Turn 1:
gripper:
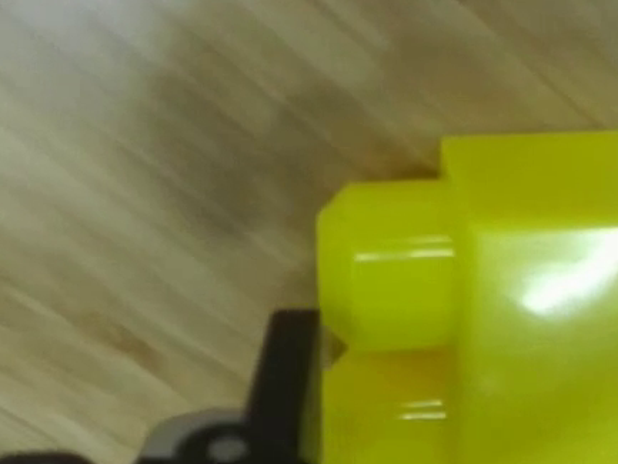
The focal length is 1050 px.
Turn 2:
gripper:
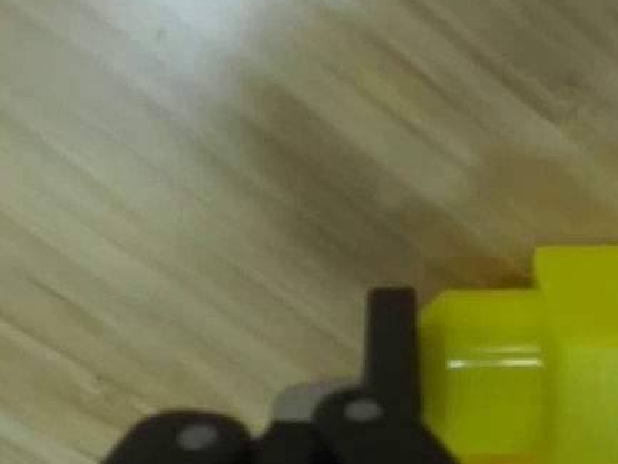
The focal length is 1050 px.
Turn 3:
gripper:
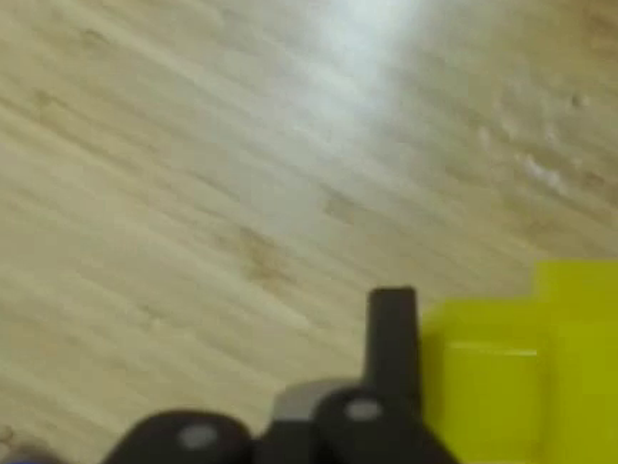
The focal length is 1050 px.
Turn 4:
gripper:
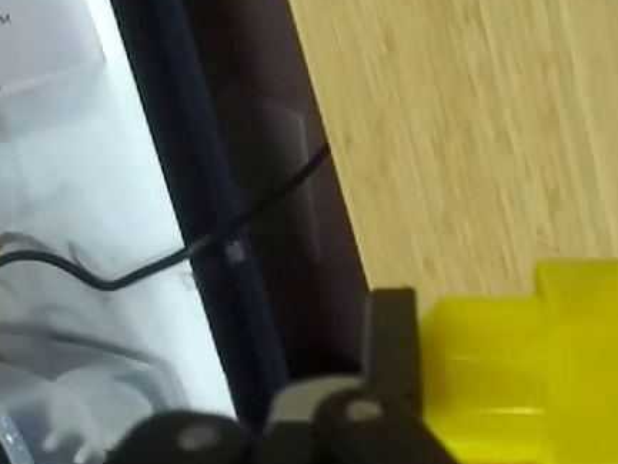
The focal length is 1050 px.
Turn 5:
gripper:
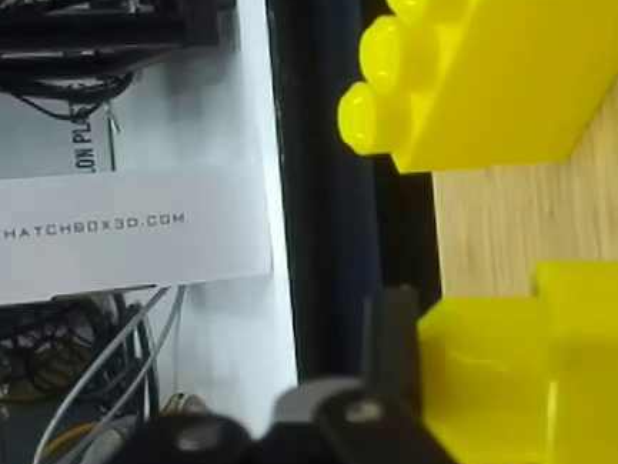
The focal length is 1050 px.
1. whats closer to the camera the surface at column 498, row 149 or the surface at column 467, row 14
surface at column 467, row 14
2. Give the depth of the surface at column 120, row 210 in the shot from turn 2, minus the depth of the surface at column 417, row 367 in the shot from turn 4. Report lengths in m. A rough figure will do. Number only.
0.04
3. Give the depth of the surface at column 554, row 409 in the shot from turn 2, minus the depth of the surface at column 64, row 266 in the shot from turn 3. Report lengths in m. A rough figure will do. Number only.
-0.18
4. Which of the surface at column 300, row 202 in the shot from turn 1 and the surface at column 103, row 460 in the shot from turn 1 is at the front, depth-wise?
surface at column 300, row 202 in the shot from turn 1
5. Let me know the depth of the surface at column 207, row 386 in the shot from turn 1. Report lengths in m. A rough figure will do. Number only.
0.20
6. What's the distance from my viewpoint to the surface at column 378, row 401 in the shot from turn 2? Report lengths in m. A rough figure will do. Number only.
0.12
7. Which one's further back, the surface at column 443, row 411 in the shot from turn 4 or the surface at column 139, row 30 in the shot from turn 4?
surface at column 139, row 30 in the shot from turn 4
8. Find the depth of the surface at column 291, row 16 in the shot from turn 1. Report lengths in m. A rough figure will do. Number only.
0.16
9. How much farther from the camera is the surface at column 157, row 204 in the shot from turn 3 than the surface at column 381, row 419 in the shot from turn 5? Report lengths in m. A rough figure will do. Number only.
0.20
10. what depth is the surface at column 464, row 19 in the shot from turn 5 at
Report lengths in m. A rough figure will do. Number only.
0.35
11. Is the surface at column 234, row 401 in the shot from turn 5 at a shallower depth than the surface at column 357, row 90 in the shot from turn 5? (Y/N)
N
